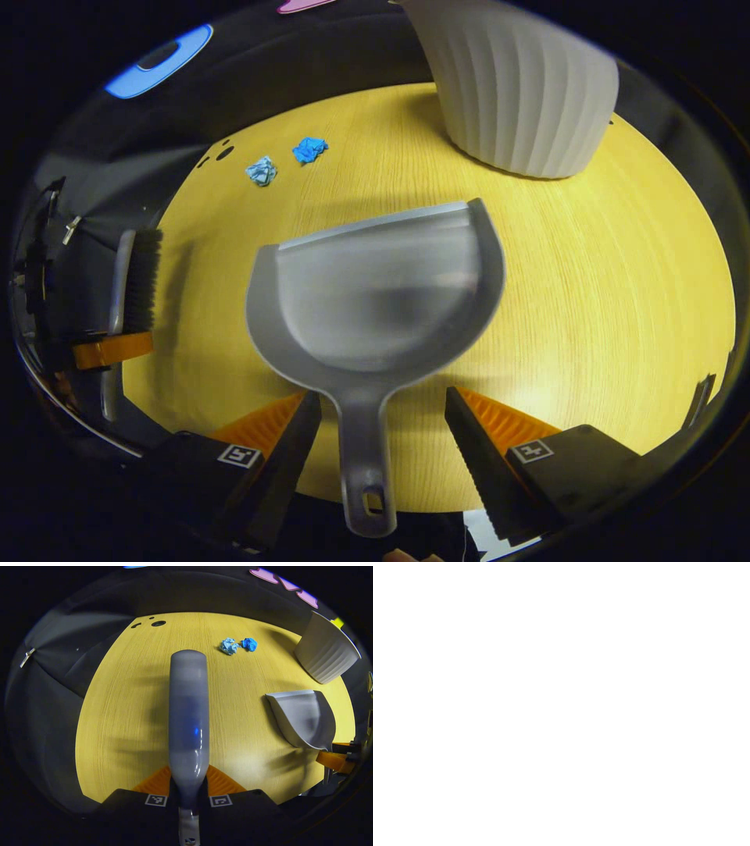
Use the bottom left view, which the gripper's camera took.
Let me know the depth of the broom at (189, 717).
10.7 centimetres
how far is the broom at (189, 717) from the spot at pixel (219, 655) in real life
22.7 centimetres
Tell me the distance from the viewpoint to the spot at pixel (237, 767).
16.6 centimetres
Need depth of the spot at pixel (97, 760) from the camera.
17.0 centimetres
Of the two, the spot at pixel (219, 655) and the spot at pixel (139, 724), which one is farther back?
the spot at pixel (219, 655)
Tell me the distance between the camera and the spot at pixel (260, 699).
21.5 centimetres
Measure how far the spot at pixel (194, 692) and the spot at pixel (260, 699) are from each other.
17.2 centimetres
